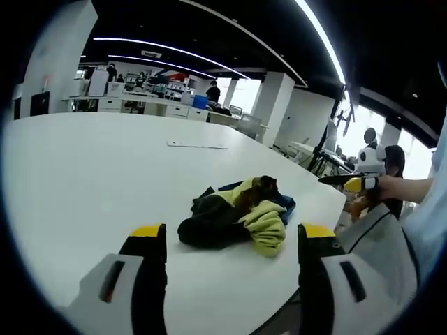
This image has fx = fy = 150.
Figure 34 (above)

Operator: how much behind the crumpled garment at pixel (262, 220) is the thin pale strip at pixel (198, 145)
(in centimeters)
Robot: Measured from the camera, the thin pale strip at pixel (198, 145) sits behind the crumpled garment at pixel (262, 220) by 39 cm.
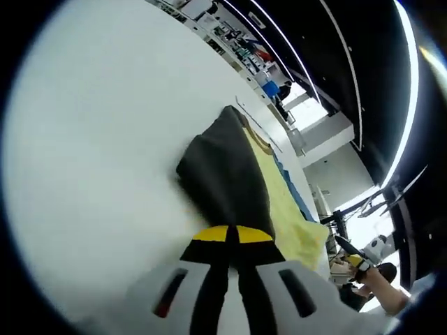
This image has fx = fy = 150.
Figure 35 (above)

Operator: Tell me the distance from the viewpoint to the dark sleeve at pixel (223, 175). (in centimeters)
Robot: The estimated depth of the dark sleeve at pixel (223, 175) from the camera is 14 cm.
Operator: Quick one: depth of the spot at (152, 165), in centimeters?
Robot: Measured from the camera, the spot at (152, 165) is 11 cm away.
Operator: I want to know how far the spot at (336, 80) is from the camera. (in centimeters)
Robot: The camera is separated from the spot at (336, 80) by 272 cm.
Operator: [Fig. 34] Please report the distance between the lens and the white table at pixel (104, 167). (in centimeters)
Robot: In camera coordinates, the white table at pixel (104, 167) has a depth of 27 cm.
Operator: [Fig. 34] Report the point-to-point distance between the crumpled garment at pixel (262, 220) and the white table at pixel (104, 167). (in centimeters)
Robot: A string stretched from the crumpled garment at pixel (262, 220) to the white table at pixel (104, 167) would measure 38 cm.
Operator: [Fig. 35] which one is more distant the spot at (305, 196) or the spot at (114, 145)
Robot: Depth comparison of the spot at (305, 196) and the spot at (114, 145): the farther is the spot at (305, 196).
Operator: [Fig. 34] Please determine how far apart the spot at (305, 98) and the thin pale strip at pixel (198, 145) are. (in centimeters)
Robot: distance from the spot at (305, 98) to the thin pale strip at pixel (198, 145) is roughly 508 cm
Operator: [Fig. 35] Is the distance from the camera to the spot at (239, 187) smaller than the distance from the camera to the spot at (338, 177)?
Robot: Yes.
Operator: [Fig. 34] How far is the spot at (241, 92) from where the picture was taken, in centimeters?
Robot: The camera depth at the spot at (241, 92) is 548 cm.
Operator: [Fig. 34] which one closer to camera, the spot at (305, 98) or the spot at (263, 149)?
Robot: Of the spot at (305, 98) and the spot at (263, 149), nearest the camera position is the spot at (263, 149).
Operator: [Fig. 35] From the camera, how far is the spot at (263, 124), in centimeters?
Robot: From where the picture was taken, the spot at (263, 124) is about 53 cm away.
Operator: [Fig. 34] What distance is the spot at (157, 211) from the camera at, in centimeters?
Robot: The z-distance from the camera to the spot at (157, 211) is 23 cm.
